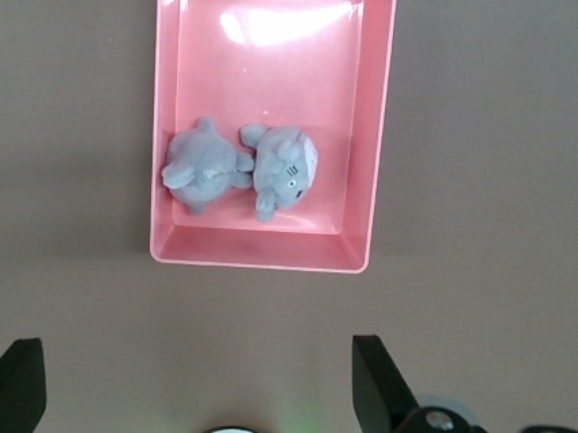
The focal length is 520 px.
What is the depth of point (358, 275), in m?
0.684
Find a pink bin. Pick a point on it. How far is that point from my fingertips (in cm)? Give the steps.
Where the fingertips would meet: pixel (198, 345), depth ≈ 16.4 cm
Pink bin: pixel (376, 127), depth ≈ 56.3 cm
Forward = object depth − fingertip depth = 56.3 − 16.4 = 39.9 cm
Right of the fingertips ≈ 16.5 cm
Down from the fingertips ≈ -9.0 cm
Distance = √(forward² + right² + down²) = √(39.9² + 16.5² + (-9.0)²) = 44.1 cm
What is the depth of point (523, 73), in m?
0.629
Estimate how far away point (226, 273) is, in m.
0.687
